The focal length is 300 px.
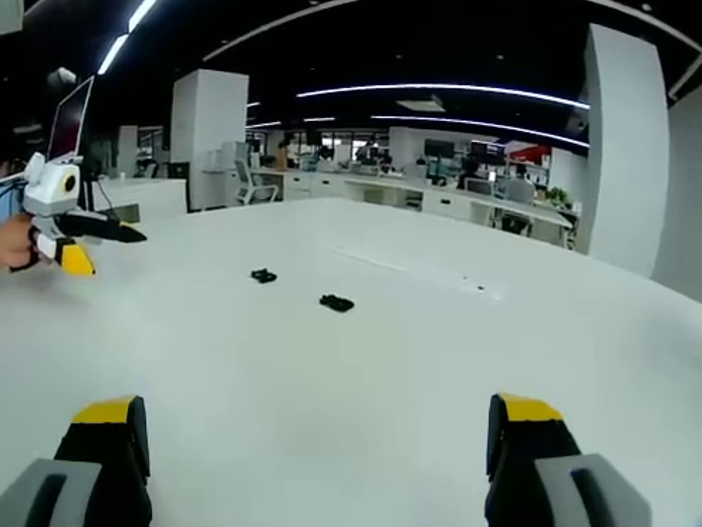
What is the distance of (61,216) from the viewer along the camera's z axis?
10.04 inches

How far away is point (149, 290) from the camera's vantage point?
0.280 metres

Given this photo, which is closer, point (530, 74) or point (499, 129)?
point (530, 74)

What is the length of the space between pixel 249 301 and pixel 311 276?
0.097 m

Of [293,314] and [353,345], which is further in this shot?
[293,314]

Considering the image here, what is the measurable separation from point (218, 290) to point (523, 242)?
747 mm

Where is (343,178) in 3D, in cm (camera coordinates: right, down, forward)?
(-6.4, -80.3, 275.7)

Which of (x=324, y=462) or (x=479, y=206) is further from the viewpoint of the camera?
(x=479, y=206)

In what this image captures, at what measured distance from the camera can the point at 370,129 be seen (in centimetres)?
512.8

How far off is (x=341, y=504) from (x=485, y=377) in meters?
0.146

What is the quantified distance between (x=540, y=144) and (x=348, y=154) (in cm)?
402.3

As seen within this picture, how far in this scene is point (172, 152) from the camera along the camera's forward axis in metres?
4.329

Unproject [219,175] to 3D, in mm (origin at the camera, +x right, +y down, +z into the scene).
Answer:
(-2048, -1421, 4297)

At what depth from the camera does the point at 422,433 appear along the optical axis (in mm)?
151

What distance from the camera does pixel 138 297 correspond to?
10.33 inches

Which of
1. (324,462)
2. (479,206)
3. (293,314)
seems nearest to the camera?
(324,462)

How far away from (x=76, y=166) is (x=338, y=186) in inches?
102.68

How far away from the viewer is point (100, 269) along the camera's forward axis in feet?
1.036

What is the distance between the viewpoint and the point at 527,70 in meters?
2.882

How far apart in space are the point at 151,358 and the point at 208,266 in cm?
20.1

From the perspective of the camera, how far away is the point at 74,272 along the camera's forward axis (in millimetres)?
218

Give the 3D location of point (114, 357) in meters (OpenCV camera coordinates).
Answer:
(-0.179, 0.072, 0.169)

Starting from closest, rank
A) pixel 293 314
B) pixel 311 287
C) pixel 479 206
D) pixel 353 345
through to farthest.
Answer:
pixel 353 345 → pixel 293 314 → pixel 311 287 → pixel 479 206
